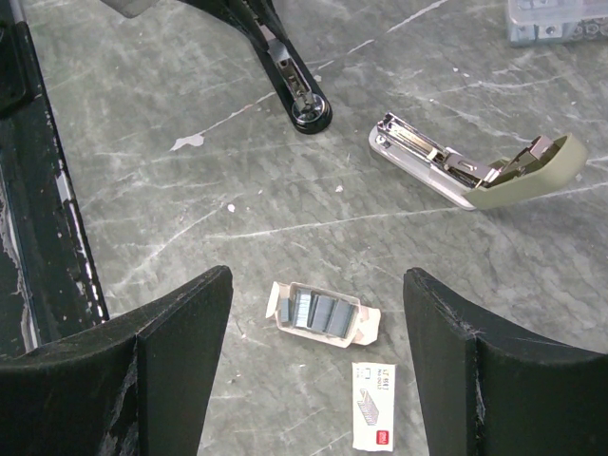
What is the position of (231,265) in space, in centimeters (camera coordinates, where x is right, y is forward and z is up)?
(-5.9, 34.6, -3.1)

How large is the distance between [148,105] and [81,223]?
0.425 ft

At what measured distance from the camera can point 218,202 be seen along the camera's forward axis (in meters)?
0.366

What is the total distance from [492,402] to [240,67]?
393mm

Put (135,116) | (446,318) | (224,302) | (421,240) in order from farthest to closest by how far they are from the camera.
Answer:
(135,116) → (421,240) → (224,302) → (446,318)

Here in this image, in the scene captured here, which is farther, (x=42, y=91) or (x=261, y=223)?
(x=42, y=91)

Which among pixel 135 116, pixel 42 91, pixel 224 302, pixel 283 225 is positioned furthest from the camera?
pixel 42 91

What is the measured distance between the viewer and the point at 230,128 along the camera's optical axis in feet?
1.261

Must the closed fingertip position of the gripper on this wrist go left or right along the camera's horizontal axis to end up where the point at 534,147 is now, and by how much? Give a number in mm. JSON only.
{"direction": "right", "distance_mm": 119}

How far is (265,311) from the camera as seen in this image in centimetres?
32.8

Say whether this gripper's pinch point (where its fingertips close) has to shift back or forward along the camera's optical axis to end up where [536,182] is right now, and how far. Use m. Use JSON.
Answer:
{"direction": "forward", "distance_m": 0.058}

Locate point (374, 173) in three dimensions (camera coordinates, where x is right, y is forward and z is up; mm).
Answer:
(59, 338, 45)

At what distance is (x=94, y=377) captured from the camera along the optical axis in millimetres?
68

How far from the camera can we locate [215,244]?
355mm

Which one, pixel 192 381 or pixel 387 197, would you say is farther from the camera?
pixel 387 197

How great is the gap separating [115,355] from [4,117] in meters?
0.492

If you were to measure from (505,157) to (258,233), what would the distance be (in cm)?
20.8

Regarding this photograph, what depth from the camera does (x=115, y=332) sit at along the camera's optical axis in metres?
0.091

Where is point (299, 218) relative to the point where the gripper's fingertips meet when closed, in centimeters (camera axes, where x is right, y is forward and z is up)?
(-0.8, 19.3, 2.6)

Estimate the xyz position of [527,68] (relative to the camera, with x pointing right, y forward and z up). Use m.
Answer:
(0.187, 0.330, 0.133)

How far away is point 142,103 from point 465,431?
421mm

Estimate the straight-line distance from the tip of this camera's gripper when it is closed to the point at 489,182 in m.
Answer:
0.172

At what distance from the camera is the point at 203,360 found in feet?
0.401

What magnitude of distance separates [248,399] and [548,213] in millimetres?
265

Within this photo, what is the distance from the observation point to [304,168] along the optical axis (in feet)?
1.162

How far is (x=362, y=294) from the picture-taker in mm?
313
